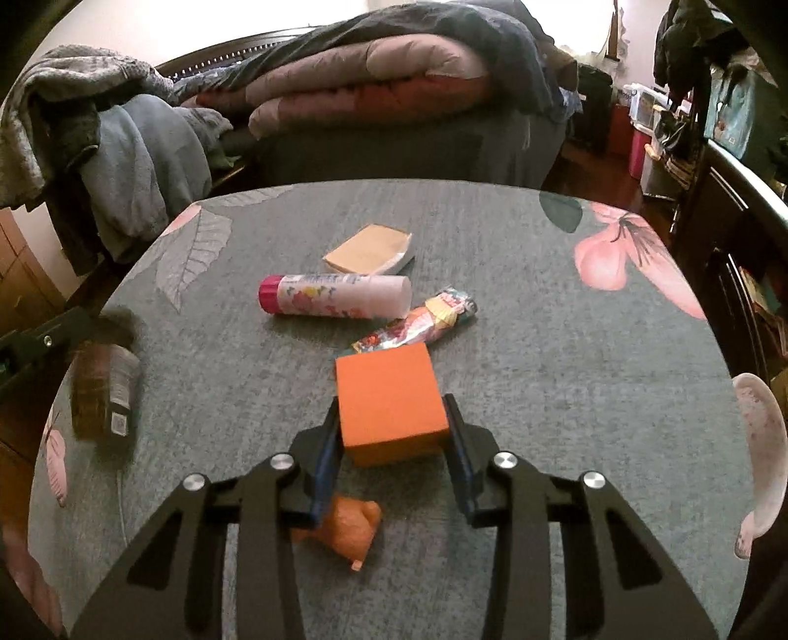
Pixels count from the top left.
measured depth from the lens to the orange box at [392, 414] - 10 cm
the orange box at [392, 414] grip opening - 3 cm
